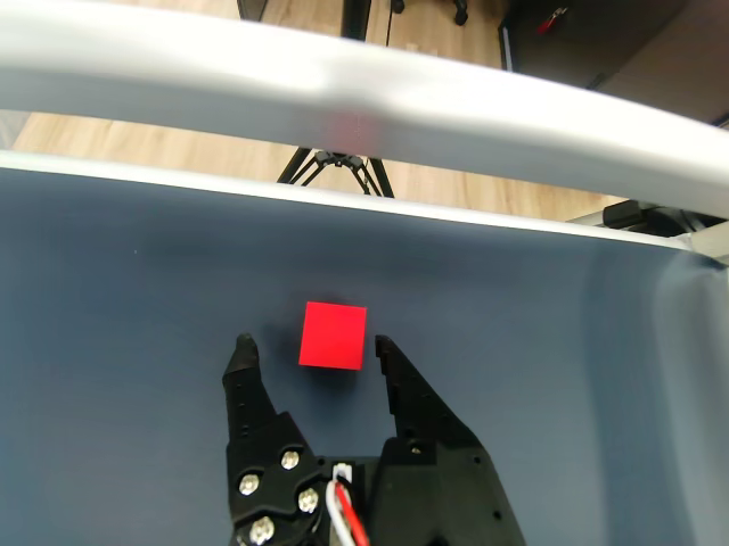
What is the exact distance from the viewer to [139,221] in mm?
168

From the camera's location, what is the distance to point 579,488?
0.555 ft

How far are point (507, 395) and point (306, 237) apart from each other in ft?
0.53

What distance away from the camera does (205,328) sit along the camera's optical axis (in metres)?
0.16

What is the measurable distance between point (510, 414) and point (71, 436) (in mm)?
244

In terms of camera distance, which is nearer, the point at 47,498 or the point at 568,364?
the point at 47,498

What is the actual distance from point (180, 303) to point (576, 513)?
267mm

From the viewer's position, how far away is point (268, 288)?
0.562ft

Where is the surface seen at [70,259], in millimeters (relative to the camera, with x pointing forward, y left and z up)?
(158, 163, 7)

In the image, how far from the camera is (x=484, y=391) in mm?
174

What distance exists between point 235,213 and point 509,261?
0.619ft

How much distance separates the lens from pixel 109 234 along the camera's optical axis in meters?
0.16

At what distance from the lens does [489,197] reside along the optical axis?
3.194 ft

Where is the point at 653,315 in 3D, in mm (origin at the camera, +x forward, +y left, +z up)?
(204, -218, -32)

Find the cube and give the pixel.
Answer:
(334, 337)

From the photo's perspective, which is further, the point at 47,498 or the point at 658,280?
the point at 658,280

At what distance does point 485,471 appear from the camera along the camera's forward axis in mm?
73
